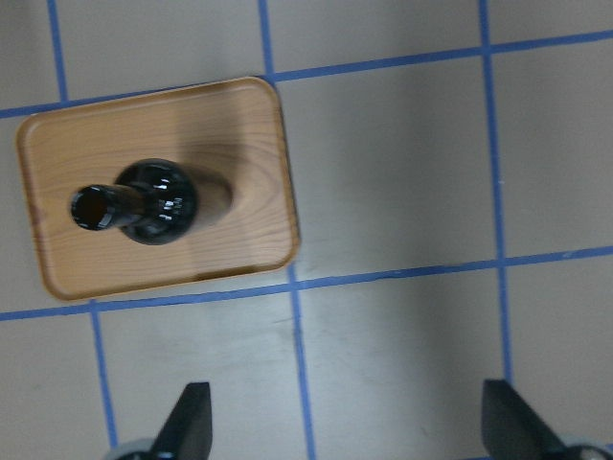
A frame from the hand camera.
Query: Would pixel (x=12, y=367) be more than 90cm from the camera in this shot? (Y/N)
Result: N
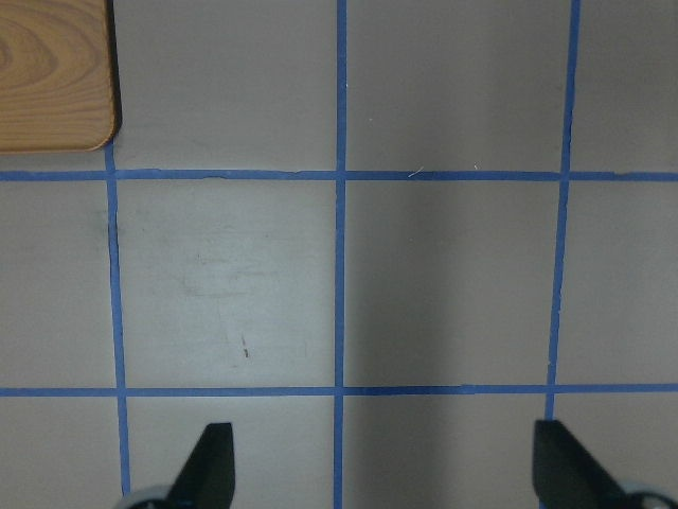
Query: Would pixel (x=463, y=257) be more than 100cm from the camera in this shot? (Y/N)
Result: N
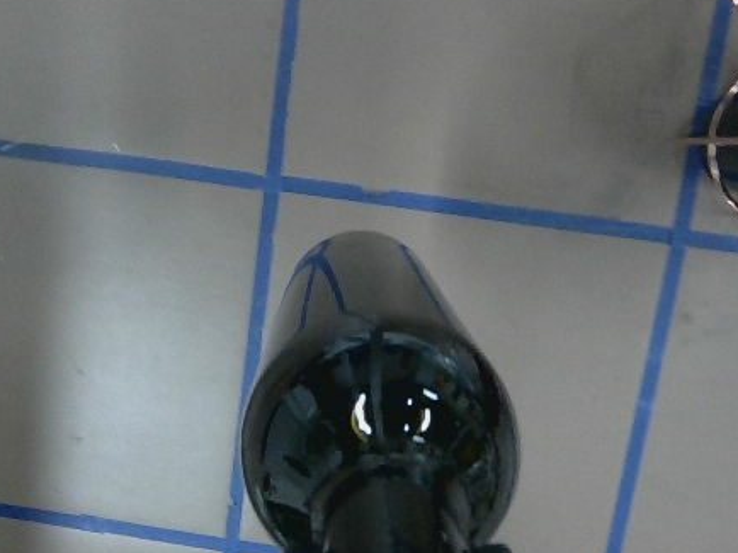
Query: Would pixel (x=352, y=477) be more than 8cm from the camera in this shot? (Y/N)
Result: Y
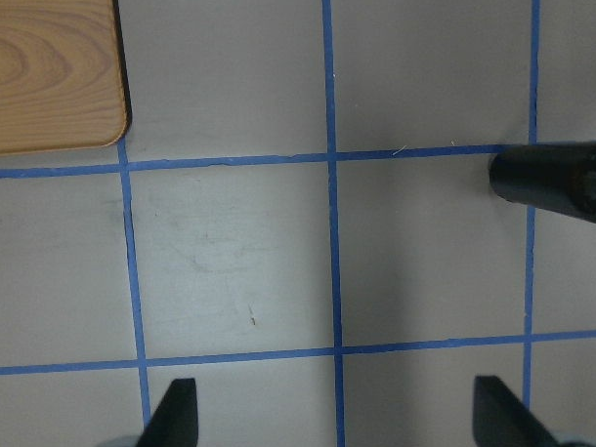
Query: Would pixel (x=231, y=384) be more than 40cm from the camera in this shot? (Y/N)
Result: Y
